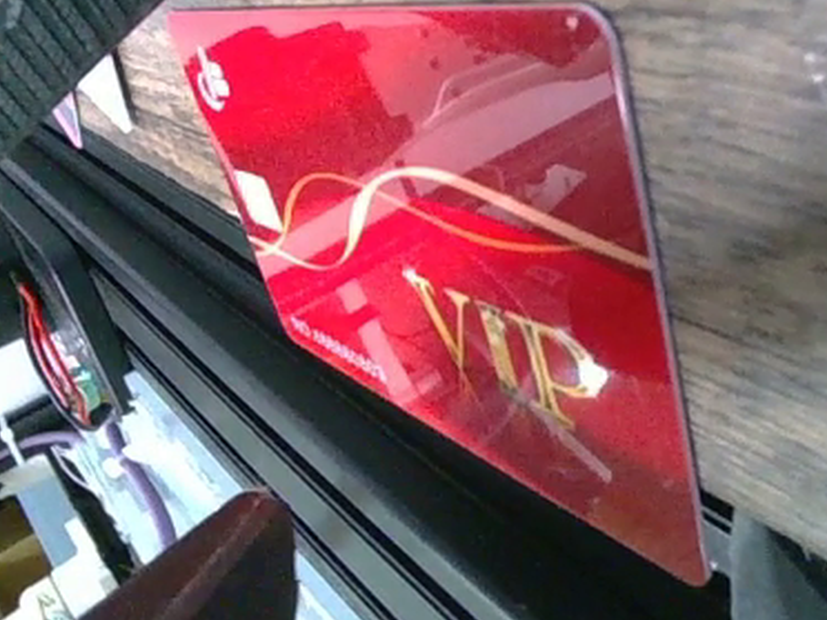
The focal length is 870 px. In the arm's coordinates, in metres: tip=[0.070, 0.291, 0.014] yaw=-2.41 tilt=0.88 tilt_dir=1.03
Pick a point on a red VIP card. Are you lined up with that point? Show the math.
Red VIP card: at (463, 278)
Where the gripper would land if lowered vertically: (547, 521)
Gap right in the image ≈ -0.013 m
Gap up in the image ≈ 0.028 m
Image right, in the arm's axes = (cos(yaw), sin(yaw)) = (cos(-2.41), sin(-2.41)) = (-0.744, -0.668)
Image up, in the arm's axes = (-sin(yaw), cos(yaw)) = (0.668, -0.744)
Move = gap right · image right + gap up · image up = -0.013 · (-0.744, -0.668) + 0.028 · (0.668, -0.744) = (0.028, -0.012) m
Goal = tip + move = (0.070, 0.291) + (0.028, -0.012) = (0.098, 0.279) m
Distance to move = √(0.028² + (-0.012)²) = 0.030 m
Lined up (within 0.02 m)? 0.030 ≥ 0.02, so no
